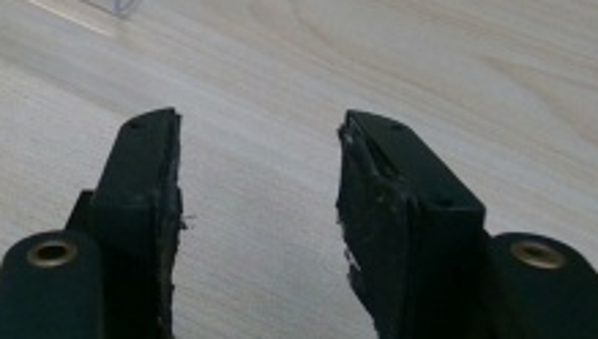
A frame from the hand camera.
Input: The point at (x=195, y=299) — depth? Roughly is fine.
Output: around 6 inches
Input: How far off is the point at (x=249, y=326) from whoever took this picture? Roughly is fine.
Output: around 6 inches
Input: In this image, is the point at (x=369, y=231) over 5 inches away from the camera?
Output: no
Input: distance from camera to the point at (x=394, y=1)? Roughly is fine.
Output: around 8 inches
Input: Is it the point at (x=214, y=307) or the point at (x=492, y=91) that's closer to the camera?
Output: the point at (x=214, y=307)
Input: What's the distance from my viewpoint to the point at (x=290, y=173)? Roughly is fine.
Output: around 7 inches
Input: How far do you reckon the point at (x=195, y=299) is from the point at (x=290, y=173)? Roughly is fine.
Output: around 2 inches
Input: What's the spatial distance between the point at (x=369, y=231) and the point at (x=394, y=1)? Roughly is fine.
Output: around 5 inches
